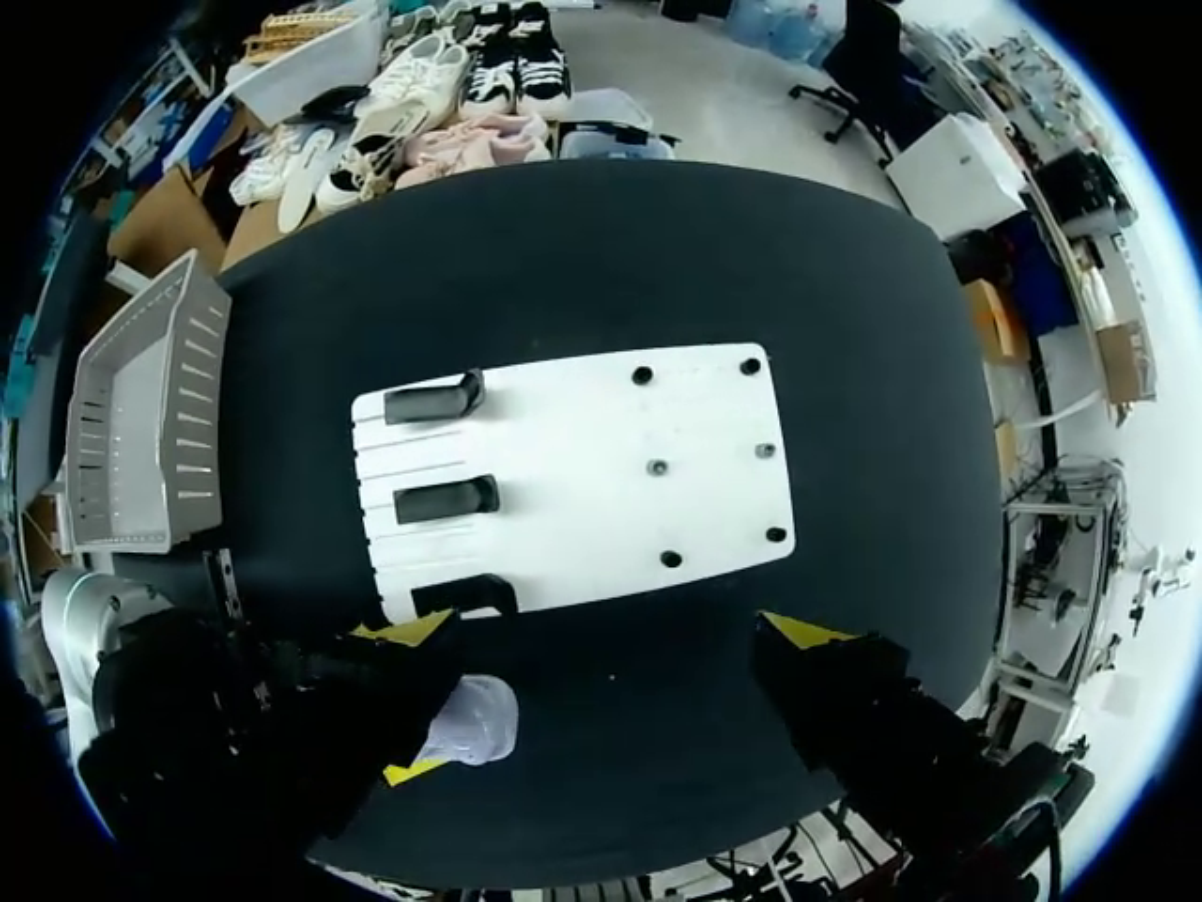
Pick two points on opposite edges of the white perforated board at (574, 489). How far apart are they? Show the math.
Actual span ≈ 15.7 cm
Edge pixels: (556, 362), (590, 600)
Apparent span = sqrt((590 - 556)^2 + (600 - 362)^2) = 240 px
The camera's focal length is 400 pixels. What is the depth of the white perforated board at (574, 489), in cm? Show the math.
Depth = focal length * actual span / apparent span = 400 * 15.7 / 240 = 26.2 cm
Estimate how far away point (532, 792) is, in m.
0.247
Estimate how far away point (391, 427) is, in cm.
23.4
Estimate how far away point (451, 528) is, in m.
0.238
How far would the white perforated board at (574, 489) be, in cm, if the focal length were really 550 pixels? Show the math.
Depth = focal length * actual span / apparent span = 550 * 15.7 / 240 = 36.0 cm
